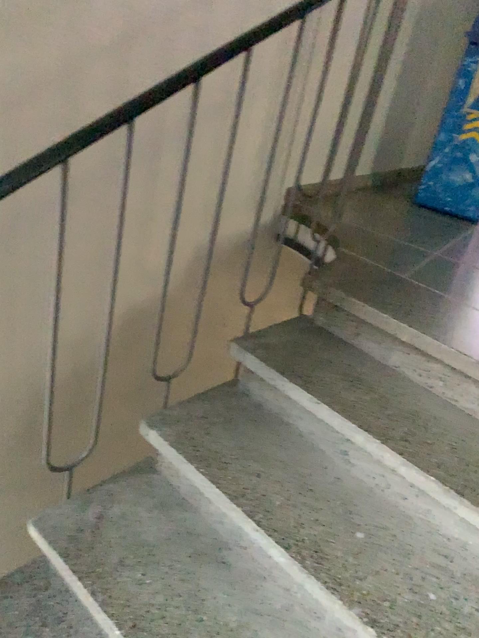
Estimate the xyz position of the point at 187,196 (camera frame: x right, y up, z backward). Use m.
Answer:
(-0.18, 0.41, -1.87)

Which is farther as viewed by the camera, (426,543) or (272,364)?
(272,364)

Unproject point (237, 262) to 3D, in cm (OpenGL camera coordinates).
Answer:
(-1, 22, -227)

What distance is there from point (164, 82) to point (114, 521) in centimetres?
122

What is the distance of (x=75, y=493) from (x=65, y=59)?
1.46 m

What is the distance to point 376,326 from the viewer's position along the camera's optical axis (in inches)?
62.4

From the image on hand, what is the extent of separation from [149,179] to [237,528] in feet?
3.47

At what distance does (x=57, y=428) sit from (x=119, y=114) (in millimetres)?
1043

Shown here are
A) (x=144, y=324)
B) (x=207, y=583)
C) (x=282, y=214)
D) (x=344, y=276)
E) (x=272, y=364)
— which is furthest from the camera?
(x=282, y=214)

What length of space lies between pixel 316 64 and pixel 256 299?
40.8 inches

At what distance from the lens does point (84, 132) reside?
1.29 m

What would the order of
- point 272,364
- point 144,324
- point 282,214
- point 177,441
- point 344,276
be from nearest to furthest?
point 177,441
point 272,364
point 344,276
point 144,324
point 282,214

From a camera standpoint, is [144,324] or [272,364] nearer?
[272,364]

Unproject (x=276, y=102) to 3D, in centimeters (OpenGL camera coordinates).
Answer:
(15, 81, -206)

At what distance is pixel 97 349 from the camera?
1.75 meters

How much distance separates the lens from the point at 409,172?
374 centimetres

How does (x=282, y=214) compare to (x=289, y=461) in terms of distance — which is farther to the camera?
(x=282, y=214)

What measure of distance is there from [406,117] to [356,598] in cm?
308

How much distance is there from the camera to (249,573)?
126 cm

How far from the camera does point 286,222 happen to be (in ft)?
7.19

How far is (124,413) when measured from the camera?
2.07 metres

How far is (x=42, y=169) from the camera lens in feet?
4.04

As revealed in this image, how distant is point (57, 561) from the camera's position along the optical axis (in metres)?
1.21
